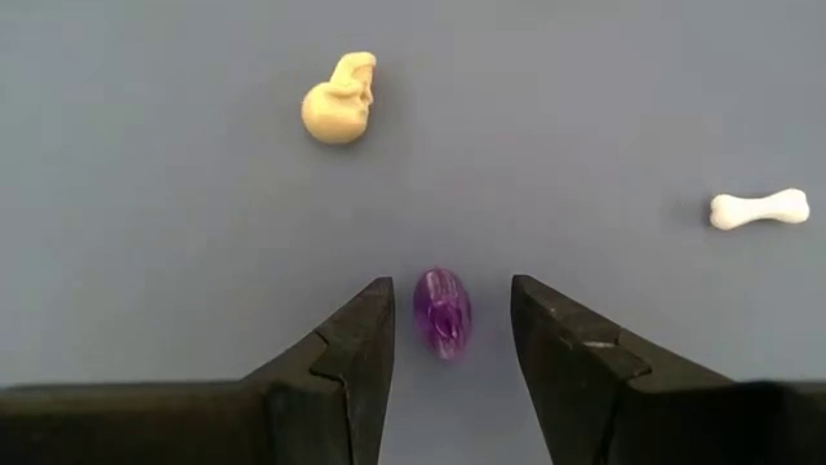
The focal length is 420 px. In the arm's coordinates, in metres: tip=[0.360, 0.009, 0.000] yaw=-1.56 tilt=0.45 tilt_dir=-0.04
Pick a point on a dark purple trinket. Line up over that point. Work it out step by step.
Dark purple trinket: pixel (440, 311)
Going straight down, the gripper lands at: (451, 302)
Offset right in the picture ≈ -0.004 m
Offset up in the picture ≈ -0.002 m
Picture right, in the arm's axes = (cos(yaw), sin(yaw)) = (cos(-1.56), sin(-1.56)) = (0.011, -1.000)
Picture up, in the arm's axes = (-sin(yaw), cos(yaw)) = (1.000, 0.011)
Move = offset right × picture right + offset up × picture up = -0.004 × (0.011, -1.000) + (-0.002) × (1.000, 0.011) = (-0.002, 0.004) m
New position = tip + move = (0.360, 0.009) + (-0.002, 0.004) = (0.358, 0.013) m
Length of the move = √((-0.002)² + 0.004²) = 0.004 m
Lined up before the move (within 0.02 m)? 0.004 < 0.02, so yes
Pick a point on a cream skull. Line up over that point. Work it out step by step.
Cream skull: pixel (338, 100)
Going straight down, the gripper lands at: (451, 302)
Offset right in the picture ≈ -0.028 m
Offset up in the picture ≈ 0.048 m
Picture right, in the arm's axes = (cos(yaw), sin(yaw)) = (cos(-1.56), sin(-1.56)) = (0.011, -1.000)
Picture up, in the arm's axes = (-sin(yaw), cos(yaw)) = (1.000, 0.011)
Move = offset right × picture right + offset up × picture up = -0.028 × (0.011, -1.000) + 0.048 × (1.000, 0.011) = (0.048, 0.029) m
New position = tip + move = (0.360, 0.009) + (0.048, 0.029) = (0.408, 0.038) m
Length of the move = √(0.048² + 0.029²) = 0.056 m
Lined up before the move (within 0.02 m)? 0.056 ≥ 0.02, so no
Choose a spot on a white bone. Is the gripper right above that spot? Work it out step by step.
White bone: pixel (758, 208)
Going straight down, the gripper lands at: (451, 302)
Offset right in the picture ≈ 0.082 m
Offset up in the picture ≈ 0.025 m
Picture right, in the arm's axes = (cos(yaw), sin(yaw)) = (cos(-1.56), sin(-1.56)) = (0.011, -1.000)
Picture up, in the arm's axes = (-sin(yaw), cos(yaw)) = (1.000, 0.011)
Move = offset right × picture right + offset up × picture up = 0.082 × (0.011, -1.000) + 0.025 × (1.000, 0.011) = (0.026, -0.082) m
New position = tip + move = (0.360, 0.009) + (0.026, -0.082) = (0.386, -0.073) m
Length of the move = √(0.026² + (-0.082)²) = 0.086 m
Lined up (within 0.02 m)? 0.086 ≥ 0.02, so no
